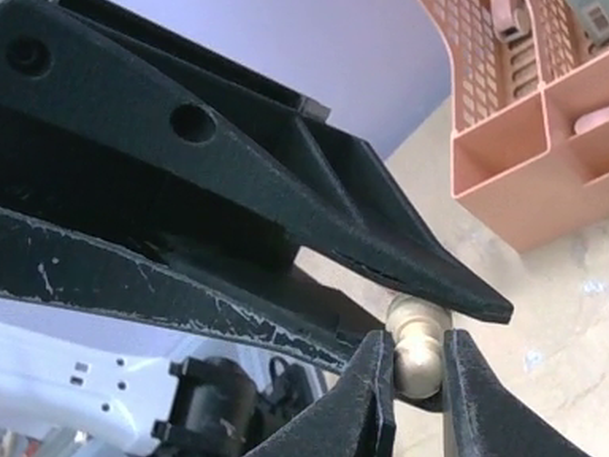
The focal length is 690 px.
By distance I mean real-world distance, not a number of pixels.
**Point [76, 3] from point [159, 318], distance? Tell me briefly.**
Roughly 7.6 cm in a straight line.

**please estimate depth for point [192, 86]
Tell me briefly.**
17.5 cm, roughly.

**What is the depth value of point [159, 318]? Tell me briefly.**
Close to 16.3 cm.

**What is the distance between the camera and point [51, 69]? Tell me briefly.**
Roughly 14.8 cm.

